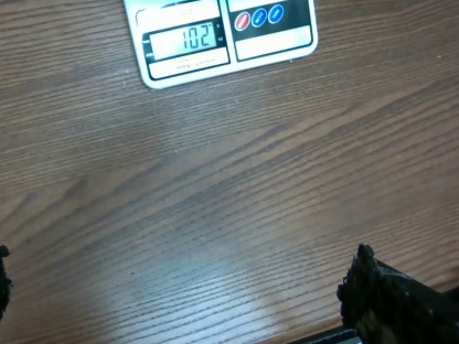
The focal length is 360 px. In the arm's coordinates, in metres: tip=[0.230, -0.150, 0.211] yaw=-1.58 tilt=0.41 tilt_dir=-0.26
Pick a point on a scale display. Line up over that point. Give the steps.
Scale display: at (193, 39)
Where the gripper would land: (154, 169)
Offset right in the picture ≈ 0.031 m
Offset up in the picture ≈ 0.109 m
Picture right, in the arm's axes = (cos(yaw), sin(yaw)) = (cos(-1.58), sin(-1.58)) = (-0.009, -1.000)
Picture up, in the arm's axes = (-sin(yaw), cos(yaw)) = (1.000, -0.009)
Move = offset right × picture right + offset up × picture up = 0.031 × (-0.009, -1.000) + 0.109 × (1.000, -0.009) = (0.109, -0.032) m
Goal = tip + move = (0.230, -0.150) + (0.109, -0.032) = (0.339, -0.182) m
Distance to move = √(0.109² + (-0.032)²) = 0.114 m
Lined up already (within 0.02 m)? 0.114 ≥ 0.02, so no
